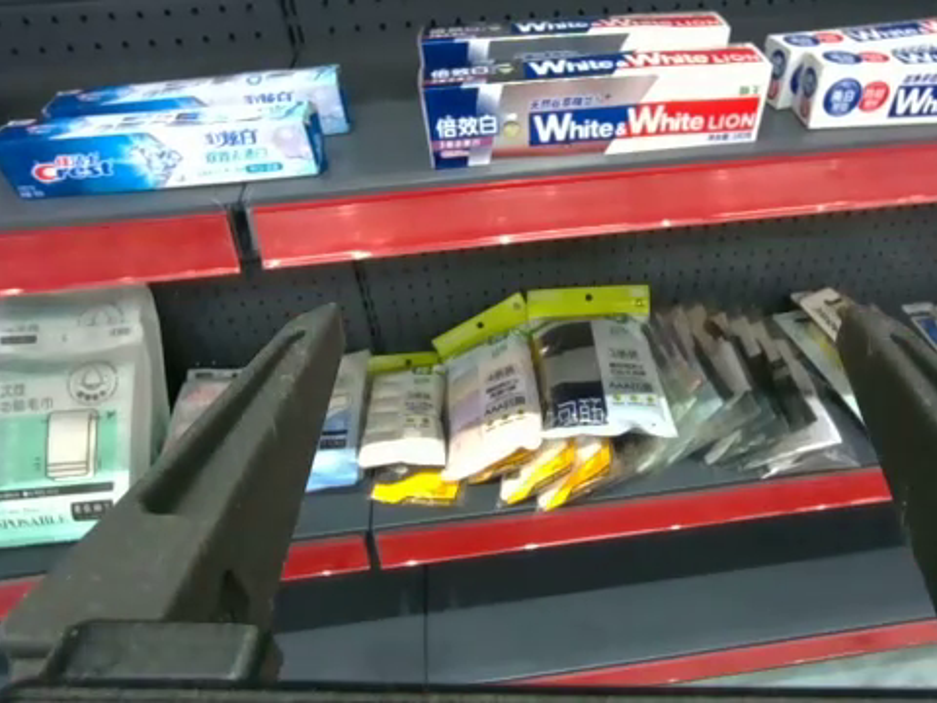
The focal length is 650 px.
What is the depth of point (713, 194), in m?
0.439
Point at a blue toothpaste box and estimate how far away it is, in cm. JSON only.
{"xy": [90, 155], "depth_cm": 41.3}
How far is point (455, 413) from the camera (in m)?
0.763
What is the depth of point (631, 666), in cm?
91.0
